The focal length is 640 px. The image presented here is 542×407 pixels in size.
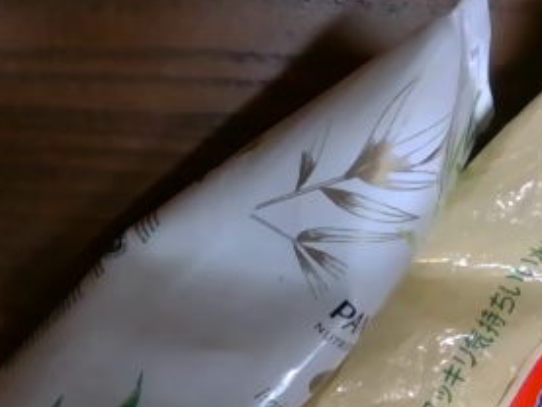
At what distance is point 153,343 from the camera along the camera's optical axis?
0.150 m

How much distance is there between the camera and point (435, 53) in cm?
12.3

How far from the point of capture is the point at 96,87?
0.176 m

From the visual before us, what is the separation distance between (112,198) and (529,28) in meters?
0.129

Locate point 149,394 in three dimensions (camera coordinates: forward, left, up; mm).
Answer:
(150, 28, -45)

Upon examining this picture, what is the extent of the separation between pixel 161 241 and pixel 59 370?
1.60 inches

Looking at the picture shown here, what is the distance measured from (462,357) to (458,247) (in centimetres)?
3.6

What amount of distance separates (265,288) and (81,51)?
82 millimetres

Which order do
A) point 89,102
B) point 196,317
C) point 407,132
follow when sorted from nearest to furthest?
1. point 407,132
2. point 196,317
3. point 89,102

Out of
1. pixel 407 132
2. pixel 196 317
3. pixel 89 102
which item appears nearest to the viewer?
pixel 407 132

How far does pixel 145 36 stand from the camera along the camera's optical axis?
0.572 feet

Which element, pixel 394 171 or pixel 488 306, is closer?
pixel 394 171

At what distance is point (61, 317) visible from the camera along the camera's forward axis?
0.539 feet

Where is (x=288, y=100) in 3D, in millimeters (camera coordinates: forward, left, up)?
(181, -5, 29)

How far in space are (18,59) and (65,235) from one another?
0.158 ft

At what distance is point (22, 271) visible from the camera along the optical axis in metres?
0.185

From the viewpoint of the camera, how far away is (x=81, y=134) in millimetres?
178

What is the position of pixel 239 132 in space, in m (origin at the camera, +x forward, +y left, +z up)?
(0.182, 0.008, 0.020)

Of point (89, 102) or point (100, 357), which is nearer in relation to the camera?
point (100, 357)

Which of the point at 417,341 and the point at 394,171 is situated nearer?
the point at 394,171

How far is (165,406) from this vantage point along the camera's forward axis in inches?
5.85

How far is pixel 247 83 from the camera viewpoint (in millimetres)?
179
